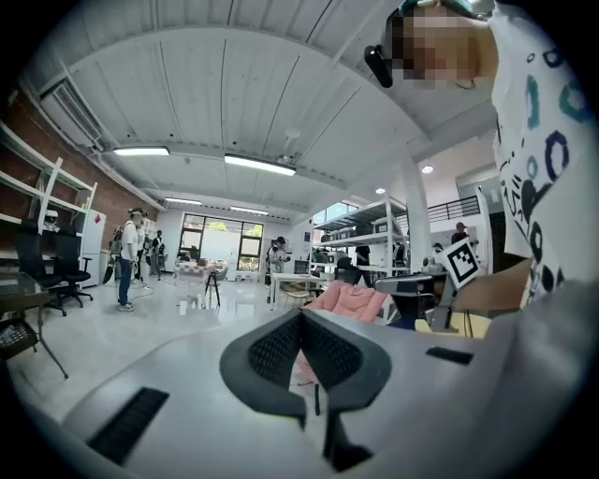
- nearer to lens (the spot at pixel (345, 299) / the spot at pixel (358, 138)): the spot at pixel (345, 299)
- more distant: the spot at pixel (240, 260) or the spot at pixel (351, 276): the spot at pixel (240, 260)
- the spot at pixel (302, 133) behind the spot at pixel (423, 237) (depth): 0.39 metres
- camera depth of the spot at pixel (179, 323): 1.54 metres
- spatial distance the spot at pixel (351, 276) to the spot at pixel (179, 323): 2.62 metres
- measured distance the spot at pixel (345, 299) to the spot at pixel (240, 260): 4.28 metres
